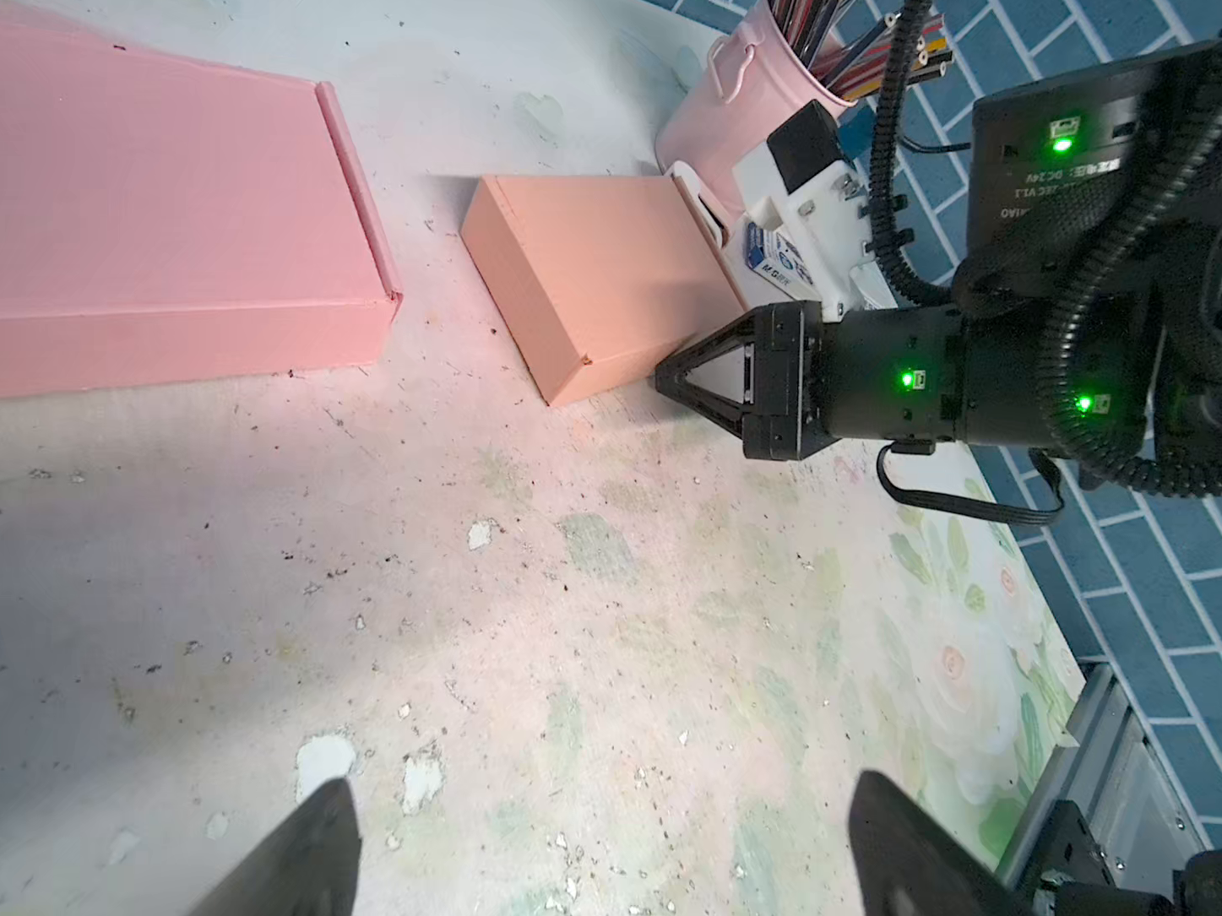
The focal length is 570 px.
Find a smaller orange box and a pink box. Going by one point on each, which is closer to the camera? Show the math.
Smaller orange box: at (595, 258), depth ≈ 30.9 cm
Pink box: at (94, 212), depth ≈ 18.2 cm
Comparison: 18.2 < 30.9
Closer: pink box
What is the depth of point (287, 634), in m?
0.208
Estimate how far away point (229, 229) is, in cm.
20.4
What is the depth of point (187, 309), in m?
0.188
